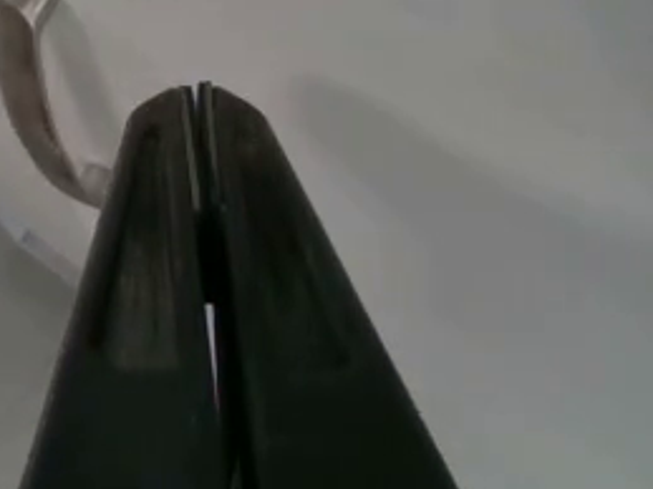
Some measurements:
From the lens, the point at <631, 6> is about 18.7 centimetres away.
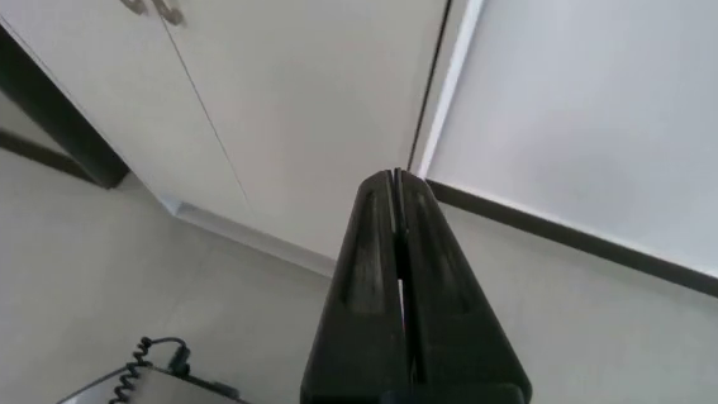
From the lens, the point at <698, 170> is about 66.7 centimetres away.
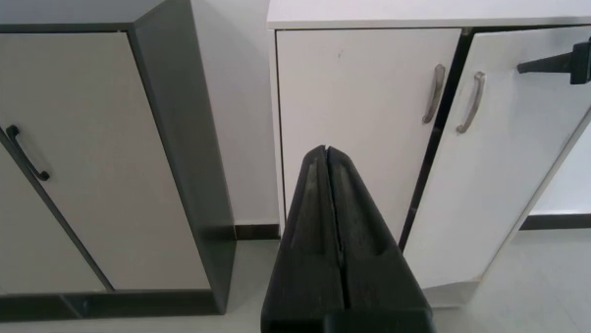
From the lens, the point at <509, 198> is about 73.5 centimetres away.
